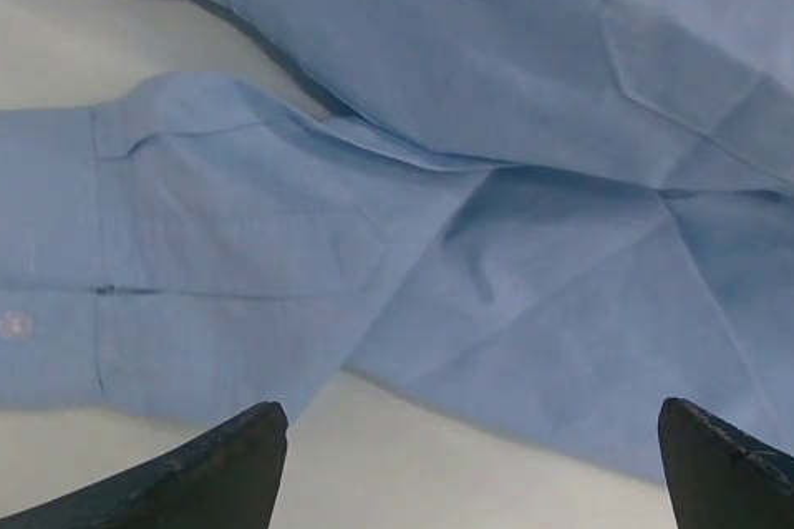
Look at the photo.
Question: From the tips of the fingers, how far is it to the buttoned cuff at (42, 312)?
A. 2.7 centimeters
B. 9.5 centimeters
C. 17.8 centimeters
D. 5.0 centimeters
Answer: C

